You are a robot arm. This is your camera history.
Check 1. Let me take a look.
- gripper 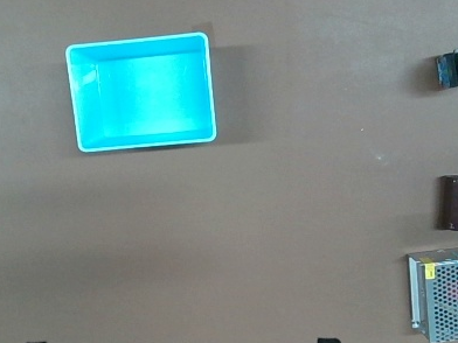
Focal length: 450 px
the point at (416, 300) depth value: 54.7 centimeters
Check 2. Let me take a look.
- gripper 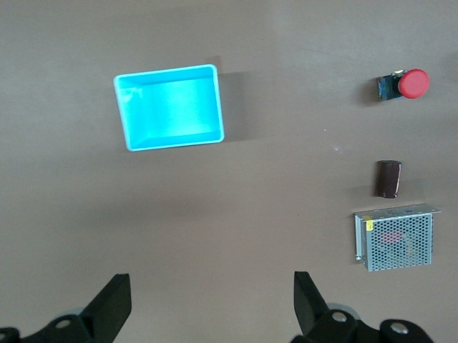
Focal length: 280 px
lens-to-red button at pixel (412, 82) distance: 37.5 centimeters
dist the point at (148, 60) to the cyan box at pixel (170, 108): 8.3 centimeters
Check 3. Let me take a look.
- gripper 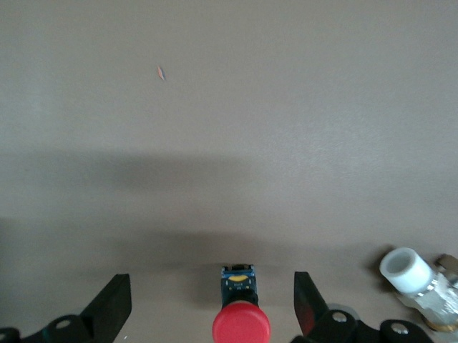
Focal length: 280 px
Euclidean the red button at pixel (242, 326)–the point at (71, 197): 18.6 centimeters
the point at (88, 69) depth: 24.4 centimeters
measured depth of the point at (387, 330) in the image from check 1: 56.5 centimeters
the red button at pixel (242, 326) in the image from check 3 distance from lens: 18.6 centimeters
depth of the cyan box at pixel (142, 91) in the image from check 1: 52.5 centimeters
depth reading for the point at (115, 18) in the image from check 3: 24.1 centimeters
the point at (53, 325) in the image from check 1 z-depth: 56.7 centimeters
